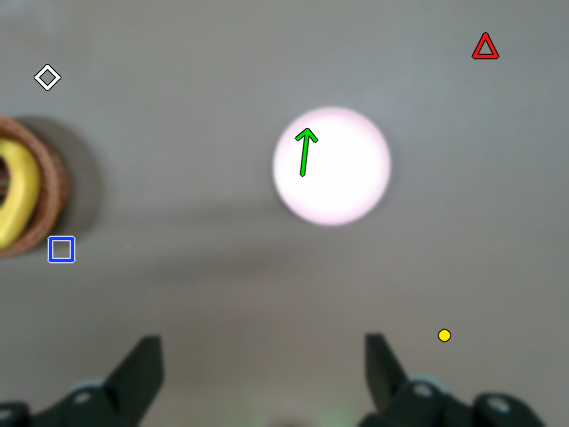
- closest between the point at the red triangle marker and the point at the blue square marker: point at the red triangle marker
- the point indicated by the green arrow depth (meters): 0.583
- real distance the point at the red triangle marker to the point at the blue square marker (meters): 0.842
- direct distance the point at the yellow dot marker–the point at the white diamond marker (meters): 0.865
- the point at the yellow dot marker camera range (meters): 0.641
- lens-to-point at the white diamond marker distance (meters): 0.608
